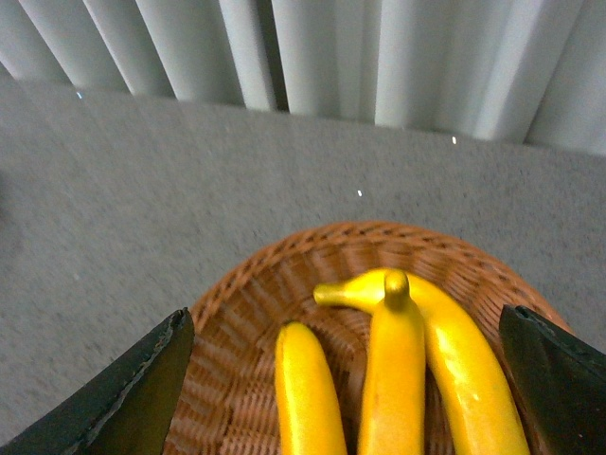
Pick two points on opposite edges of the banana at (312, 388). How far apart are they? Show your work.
True span ≈ 3.7 cm
Edge pixels: (275, 392), (334, 387)
Span in pixels = sqrt((334 - 275)^2 + (392 - 387)^2) = 59 px
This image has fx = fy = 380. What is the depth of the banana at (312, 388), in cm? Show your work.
Distance = focal length * true span / span in pixels = 380 * 3.7 / 59 = 23.8 cm
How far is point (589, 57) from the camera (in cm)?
35.4
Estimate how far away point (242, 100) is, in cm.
55.4
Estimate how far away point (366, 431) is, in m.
0.203
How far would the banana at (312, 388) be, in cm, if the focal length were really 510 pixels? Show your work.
Distance = focal length * true span / span in pixels = 510 * 3.7 / 59 = 32.0 cm
